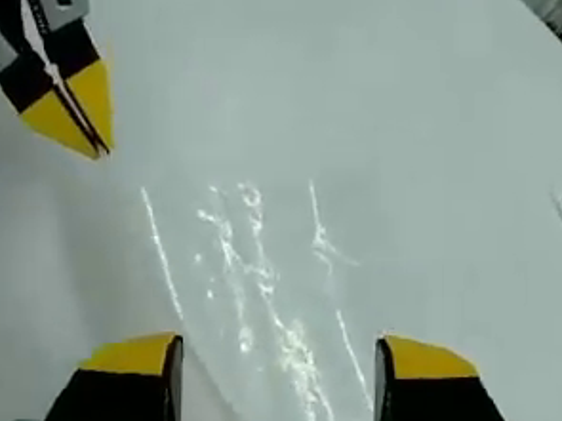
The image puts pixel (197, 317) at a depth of twenty-two centimetres.
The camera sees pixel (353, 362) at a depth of twenty-four centimetres.
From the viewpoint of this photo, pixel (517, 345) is twenty-nine centimetres away.
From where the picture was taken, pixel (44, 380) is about eighteen centimetres away.
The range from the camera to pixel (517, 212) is thirty-seven centimetres.
